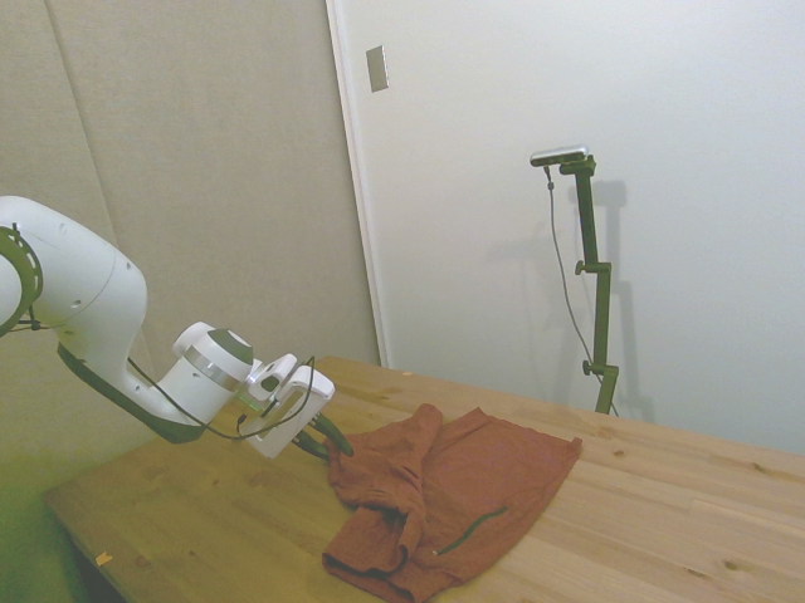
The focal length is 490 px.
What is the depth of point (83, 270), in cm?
50.8
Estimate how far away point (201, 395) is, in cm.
71.4
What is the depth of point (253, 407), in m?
0.820
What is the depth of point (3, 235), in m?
0.413
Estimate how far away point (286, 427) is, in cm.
85.8
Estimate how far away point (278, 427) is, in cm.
86.1
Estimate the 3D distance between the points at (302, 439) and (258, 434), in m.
0.081
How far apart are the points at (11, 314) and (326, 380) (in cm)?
49.1
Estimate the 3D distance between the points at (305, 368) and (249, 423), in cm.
15.2
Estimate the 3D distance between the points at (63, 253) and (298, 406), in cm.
44.3
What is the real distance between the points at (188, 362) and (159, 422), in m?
0.091
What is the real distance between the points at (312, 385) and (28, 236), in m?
0.448
